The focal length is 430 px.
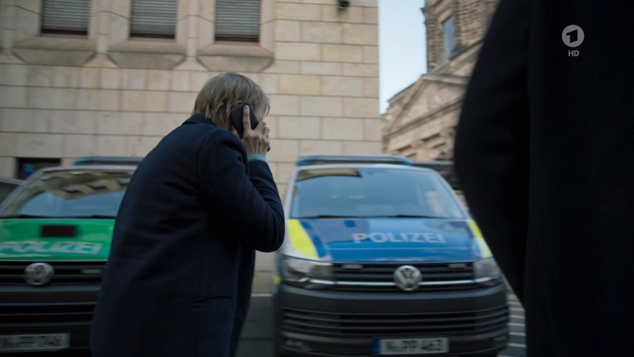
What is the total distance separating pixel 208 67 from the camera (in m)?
10.0

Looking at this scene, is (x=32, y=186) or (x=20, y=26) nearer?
(x=32, y=186)

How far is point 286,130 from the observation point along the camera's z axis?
32.8ft

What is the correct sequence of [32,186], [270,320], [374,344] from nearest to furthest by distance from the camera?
[374,344], [32,186], [270,320]

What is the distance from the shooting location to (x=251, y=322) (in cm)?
562

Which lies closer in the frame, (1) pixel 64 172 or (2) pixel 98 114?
(1) pixel 64 172

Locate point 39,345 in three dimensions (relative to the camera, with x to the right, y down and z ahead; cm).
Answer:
(-228, 137, 350)

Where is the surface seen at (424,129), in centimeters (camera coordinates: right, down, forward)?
(706, -322, 2798)

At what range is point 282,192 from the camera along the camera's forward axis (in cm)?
967

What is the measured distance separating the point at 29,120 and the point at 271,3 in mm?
6199

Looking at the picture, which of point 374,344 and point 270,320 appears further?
point 270,320

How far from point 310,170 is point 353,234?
1.54 m

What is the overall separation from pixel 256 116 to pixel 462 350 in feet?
8.53

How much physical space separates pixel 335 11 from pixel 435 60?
27.9m

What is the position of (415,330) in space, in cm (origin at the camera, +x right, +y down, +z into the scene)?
(76, 117, 328)

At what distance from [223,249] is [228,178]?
0.26 meters

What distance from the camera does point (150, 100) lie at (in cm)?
985

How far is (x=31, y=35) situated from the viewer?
9.98m

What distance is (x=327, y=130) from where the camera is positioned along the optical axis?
1005 centimetres

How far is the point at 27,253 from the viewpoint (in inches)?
145

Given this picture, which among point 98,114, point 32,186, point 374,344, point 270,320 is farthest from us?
point 98,114

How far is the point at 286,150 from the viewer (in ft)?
32.8

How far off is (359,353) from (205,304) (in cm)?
213
